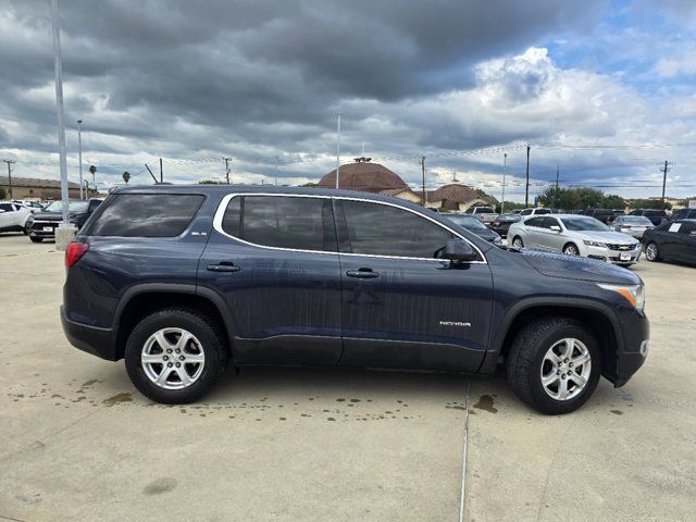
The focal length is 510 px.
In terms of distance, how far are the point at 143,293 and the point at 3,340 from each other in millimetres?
2951

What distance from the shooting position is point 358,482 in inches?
115

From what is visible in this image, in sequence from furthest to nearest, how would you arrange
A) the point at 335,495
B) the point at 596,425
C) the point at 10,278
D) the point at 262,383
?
the point at 10,278
the point at 262,383
the point at 596,425
the point at 335,495

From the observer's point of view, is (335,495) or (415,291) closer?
(335,495)

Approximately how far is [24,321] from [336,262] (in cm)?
498

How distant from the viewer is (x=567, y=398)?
3867 mm

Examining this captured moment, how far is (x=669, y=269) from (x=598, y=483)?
43.5 feet

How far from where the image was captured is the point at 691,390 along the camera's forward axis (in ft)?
14.9

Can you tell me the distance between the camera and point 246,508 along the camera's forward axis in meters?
2.65

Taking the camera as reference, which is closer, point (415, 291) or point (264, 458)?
point (264, 458)

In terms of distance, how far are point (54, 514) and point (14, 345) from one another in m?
3.63

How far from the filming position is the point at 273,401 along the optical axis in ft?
13.3

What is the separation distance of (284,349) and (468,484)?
1.64 m

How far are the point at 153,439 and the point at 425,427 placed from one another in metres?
1.86

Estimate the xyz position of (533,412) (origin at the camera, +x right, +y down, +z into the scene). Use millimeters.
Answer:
(1434, 1173, 3936)

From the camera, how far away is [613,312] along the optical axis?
3822mm

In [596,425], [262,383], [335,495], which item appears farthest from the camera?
[262,383]

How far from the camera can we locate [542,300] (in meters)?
3.77

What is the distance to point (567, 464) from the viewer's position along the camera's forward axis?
10.4 ft

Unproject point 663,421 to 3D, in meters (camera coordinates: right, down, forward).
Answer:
(2.40, 1.22, 3.87)

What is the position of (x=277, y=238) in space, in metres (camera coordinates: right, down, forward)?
(-0.54, -0.17, 3.94)

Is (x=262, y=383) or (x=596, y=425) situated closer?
(x=596, y=425)

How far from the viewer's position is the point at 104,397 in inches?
163
